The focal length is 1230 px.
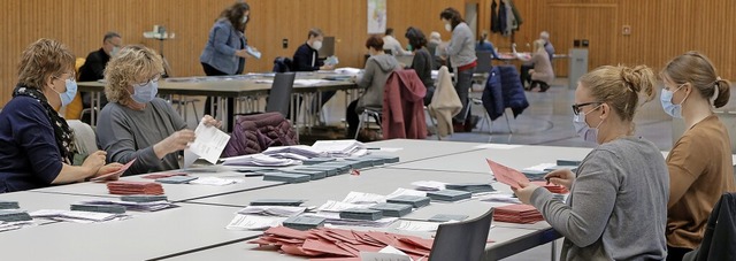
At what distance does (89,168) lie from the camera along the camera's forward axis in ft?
14.5

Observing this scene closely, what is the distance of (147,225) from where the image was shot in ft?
11.1

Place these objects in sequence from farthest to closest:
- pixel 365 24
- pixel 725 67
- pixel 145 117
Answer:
pixel 725 67 > pixel 365 24 > pixel 145 117

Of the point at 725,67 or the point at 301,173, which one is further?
the point at 725,67

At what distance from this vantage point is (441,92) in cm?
1191

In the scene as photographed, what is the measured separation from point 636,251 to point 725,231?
0.24 metres

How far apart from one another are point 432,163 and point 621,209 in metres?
1.99

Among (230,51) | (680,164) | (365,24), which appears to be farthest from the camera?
(365,24)

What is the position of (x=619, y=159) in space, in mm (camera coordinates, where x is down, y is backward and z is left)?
(77, -3285, -673)

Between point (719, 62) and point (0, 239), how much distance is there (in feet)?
80.9

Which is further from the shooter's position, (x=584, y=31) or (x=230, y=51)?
(x=584, y=31)

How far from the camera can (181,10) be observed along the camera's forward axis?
17297 millimetres

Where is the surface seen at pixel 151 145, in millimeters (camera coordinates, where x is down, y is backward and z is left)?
(63, -5164, 913)

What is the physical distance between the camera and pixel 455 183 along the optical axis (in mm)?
4391

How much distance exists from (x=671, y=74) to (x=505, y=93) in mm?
8667

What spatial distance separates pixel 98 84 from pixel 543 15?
19.2m

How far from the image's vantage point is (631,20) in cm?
2706

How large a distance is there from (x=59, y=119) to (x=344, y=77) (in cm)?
763

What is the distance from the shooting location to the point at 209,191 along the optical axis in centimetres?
417

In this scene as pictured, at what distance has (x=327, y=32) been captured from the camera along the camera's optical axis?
21.0 m

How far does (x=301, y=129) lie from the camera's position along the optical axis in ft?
43.5

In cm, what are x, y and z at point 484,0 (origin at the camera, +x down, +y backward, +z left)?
(-281, -2647, -252)

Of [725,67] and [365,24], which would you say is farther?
[725,67]
